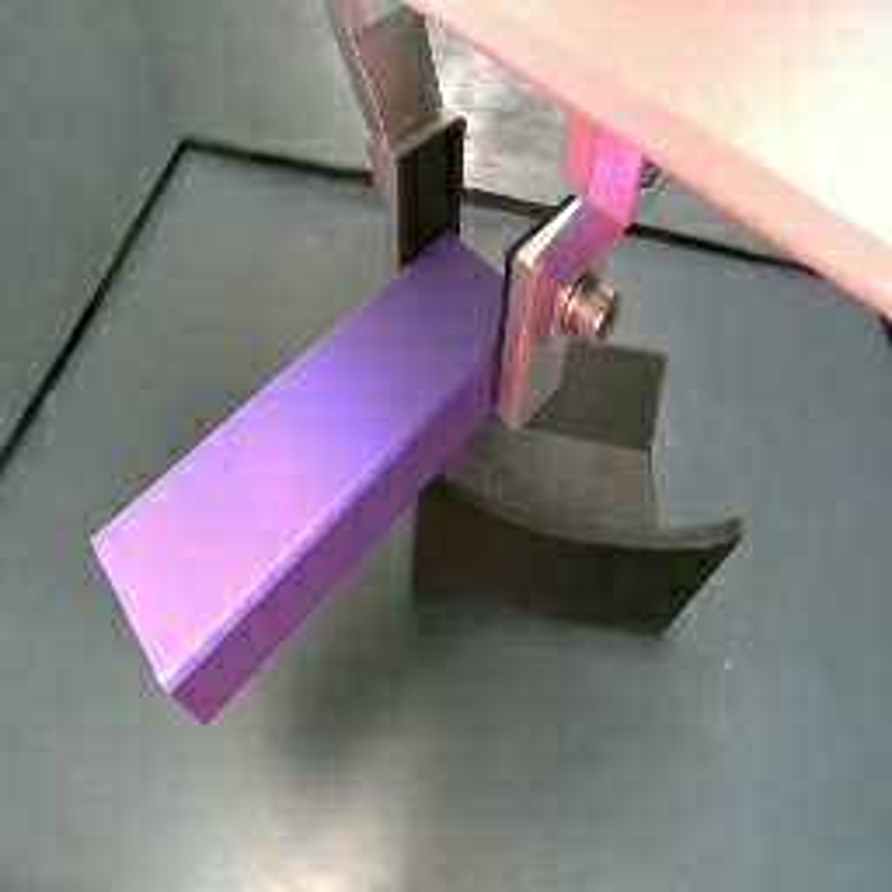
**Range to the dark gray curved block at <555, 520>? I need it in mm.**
214

